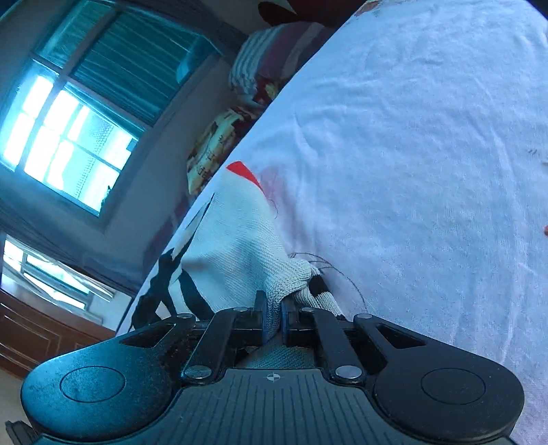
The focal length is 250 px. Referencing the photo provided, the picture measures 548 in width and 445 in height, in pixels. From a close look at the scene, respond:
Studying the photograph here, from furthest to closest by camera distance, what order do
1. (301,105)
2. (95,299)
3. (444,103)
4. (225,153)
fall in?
(95,299), (225,153), (301,105), (444,103)

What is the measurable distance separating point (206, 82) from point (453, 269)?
183.8 cm

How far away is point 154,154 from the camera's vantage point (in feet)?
5.127

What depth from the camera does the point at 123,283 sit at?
1.654 meters

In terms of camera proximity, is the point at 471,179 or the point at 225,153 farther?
the point at 225,153

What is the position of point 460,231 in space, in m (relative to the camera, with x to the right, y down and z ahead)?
(0.090, -0.003, 0.099)

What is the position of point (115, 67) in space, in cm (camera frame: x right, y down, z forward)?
(-116.1, -123.3, 125.4)

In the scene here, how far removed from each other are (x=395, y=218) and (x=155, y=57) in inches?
79.65

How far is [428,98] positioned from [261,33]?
141.0 cm

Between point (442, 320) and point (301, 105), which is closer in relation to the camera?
point (442, 320)

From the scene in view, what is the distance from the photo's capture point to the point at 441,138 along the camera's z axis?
0.126 meters

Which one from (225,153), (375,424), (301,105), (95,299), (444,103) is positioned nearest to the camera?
(375,424)

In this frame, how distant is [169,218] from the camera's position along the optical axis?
1.699m

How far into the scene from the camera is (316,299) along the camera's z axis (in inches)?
5.34

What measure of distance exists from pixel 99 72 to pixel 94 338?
7.560 feet

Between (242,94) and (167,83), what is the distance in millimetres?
648

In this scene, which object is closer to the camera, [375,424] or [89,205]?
[375,424]

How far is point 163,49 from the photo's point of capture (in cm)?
135.2

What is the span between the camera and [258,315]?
3.88 inches

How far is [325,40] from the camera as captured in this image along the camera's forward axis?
0.927m

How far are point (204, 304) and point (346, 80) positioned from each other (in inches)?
10.83

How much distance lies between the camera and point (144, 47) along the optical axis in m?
1.281

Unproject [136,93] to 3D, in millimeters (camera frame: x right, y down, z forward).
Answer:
(-1008, -1040, 1420)
